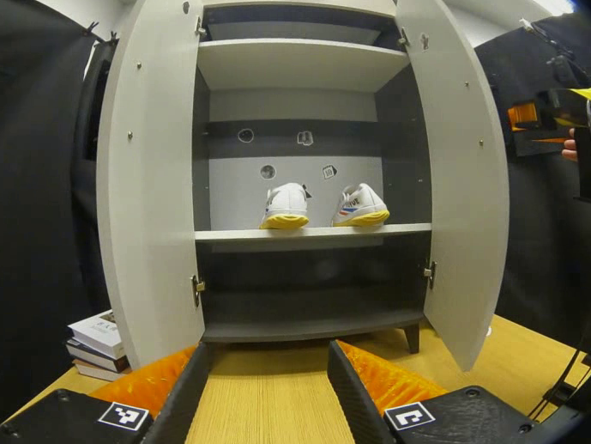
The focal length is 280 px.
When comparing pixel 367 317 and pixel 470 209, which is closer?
pixel 470 209

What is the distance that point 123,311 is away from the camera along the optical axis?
199 millimetres

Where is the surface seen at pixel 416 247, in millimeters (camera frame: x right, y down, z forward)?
(255, 59, 535)

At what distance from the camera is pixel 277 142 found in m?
0.691

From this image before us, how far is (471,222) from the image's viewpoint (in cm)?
35.0

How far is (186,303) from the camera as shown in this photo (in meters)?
0.375

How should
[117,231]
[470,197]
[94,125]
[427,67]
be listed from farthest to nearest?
[94,125], [427,67], [470,197], [117,231]

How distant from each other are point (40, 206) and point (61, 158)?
0.200 m

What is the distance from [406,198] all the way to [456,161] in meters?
0.220

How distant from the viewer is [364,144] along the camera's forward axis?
28.30 inches

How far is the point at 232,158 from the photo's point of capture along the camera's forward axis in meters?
0.683

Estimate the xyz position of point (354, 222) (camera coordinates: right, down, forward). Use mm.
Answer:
(101, 1, 460)

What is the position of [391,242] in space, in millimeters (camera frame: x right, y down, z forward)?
(242, 57, 659)

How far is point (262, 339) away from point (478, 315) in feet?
1.148

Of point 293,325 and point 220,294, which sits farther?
point 220,294

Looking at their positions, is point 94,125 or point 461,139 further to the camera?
point 94,125

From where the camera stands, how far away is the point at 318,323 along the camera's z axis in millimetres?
473

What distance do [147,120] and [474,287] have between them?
0.495 meters

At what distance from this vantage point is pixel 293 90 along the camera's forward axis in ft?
2.208

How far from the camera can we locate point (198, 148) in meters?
0.530

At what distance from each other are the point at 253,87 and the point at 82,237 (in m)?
0.792

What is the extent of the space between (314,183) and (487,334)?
641 millimetres

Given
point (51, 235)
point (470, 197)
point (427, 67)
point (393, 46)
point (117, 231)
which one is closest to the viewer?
point (117, 231)
